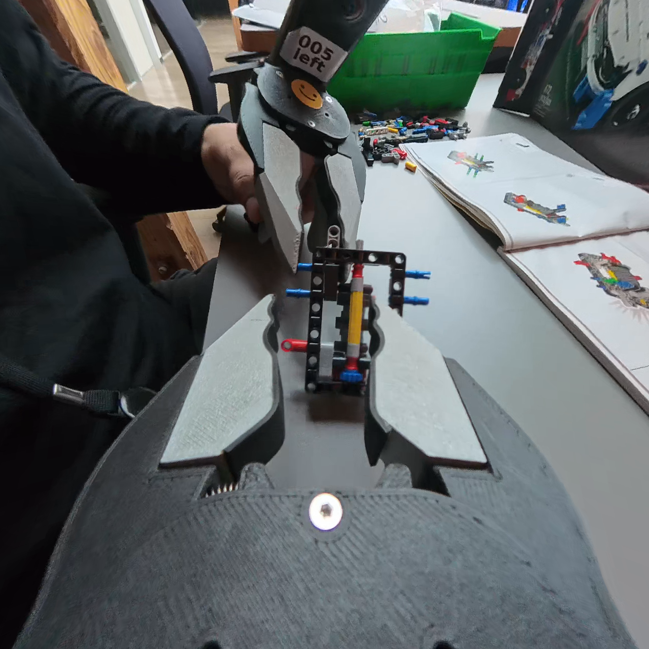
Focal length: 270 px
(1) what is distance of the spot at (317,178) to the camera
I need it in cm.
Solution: Around 20.1cm.
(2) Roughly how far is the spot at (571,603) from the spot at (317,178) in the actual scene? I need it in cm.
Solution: 22.4cm
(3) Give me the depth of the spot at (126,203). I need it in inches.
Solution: The camera is 12.8in from the spot at (126,203).
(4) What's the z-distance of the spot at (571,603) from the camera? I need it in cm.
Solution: Estimated at 4.3cm.
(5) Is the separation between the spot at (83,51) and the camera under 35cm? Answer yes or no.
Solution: No.
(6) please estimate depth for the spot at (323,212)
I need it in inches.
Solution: It's about 8.2in away.
